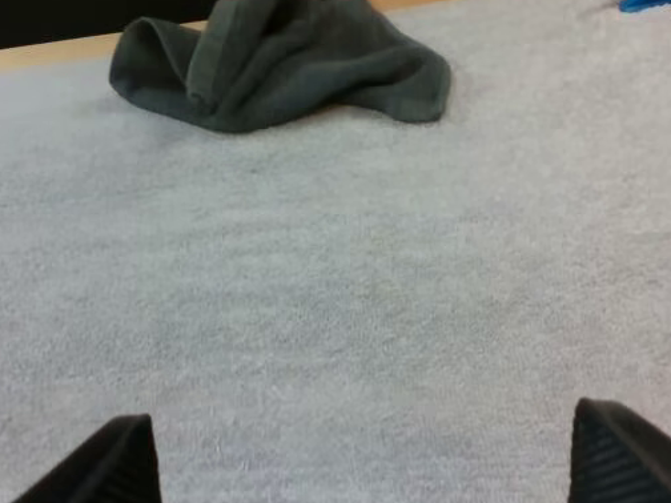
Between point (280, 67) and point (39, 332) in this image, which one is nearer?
point (39, 332)

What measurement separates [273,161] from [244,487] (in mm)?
247

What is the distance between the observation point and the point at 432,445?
36.4 cm

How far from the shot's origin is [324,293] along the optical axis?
44.8 cm

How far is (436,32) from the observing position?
0.64 metres

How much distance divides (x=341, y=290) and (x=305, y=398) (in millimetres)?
73

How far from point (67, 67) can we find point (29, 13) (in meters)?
0.18

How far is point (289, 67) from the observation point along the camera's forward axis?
591 millimetres

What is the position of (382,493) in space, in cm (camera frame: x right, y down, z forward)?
(2.1, 10.6, 35.1)

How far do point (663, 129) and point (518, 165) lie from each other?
88 mm

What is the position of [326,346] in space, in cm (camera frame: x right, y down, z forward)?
(-0.4, 4.9, 41.9)

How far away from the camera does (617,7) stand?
2.021 feet

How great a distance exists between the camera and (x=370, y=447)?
1.210 ft

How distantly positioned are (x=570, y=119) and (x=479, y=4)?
178mm

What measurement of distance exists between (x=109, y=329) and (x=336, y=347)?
0.444 ft

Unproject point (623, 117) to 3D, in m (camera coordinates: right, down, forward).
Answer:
(0.178, -0.082, 0.513)

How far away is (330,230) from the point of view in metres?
0.48

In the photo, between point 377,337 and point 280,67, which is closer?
point 377,337

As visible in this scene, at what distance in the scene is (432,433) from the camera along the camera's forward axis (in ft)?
1.21

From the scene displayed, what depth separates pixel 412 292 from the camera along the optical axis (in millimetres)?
436
